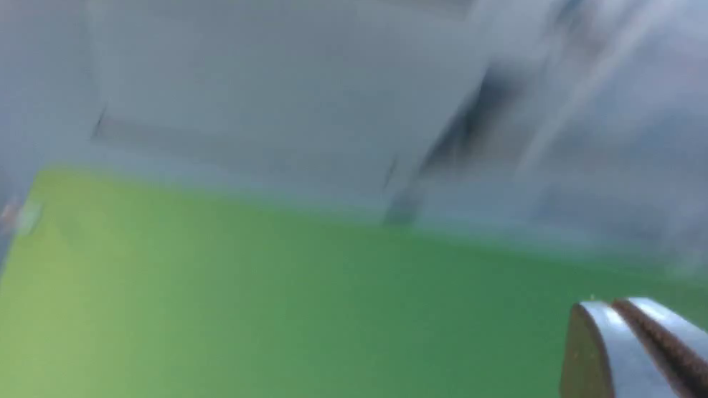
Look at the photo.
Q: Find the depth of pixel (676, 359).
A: ~3.8 in
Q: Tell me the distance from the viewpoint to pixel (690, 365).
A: ~3.7 in
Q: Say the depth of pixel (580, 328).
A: ~4.3 in
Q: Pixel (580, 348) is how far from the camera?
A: ~4.3 in
